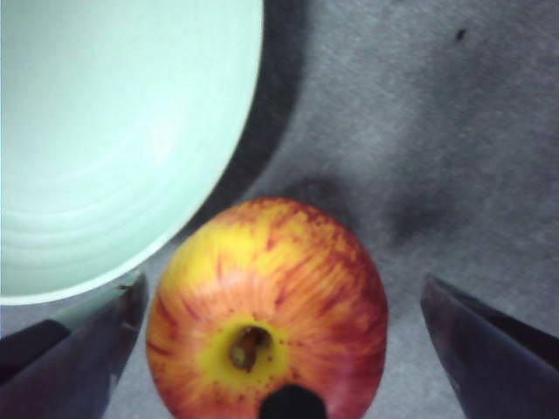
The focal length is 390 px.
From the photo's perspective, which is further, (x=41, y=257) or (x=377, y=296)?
(x=41, y=257)

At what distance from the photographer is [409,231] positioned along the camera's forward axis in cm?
15.4

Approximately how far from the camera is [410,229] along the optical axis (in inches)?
6.05

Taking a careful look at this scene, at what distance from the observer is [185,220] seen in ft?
0.459

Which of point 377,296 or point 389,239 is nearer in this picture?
point 377,296

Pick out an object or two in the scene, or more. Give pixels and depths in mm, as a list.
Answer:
- plate (104, 132): 163 mm
- apple (266, 305): 95 mm

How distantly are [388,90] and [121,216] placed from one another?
0.384ft

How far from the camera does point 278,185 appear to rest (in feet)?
0.520

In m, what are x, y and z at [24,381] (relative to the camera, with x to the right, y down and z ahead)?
(-0.051, 0.034, 0.076)

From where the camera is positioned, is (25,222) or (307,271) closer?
(307,271)

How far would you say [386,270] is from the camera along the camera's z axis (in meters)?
0.156

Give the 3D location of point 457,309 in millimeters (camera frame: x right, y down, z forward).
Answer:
(48, 28, 110)

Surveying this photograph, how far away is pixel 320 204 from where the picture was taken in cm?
15.7

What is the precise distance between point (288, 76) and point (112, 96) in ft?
0.237

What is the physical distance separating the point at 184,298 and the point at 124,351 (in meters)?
0.032

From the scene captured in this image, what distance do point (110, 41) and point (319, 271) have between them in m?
0.130

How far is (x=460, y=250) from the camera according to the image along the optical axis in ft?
0.499

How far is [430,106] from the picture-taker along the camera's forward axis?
148 millimetres
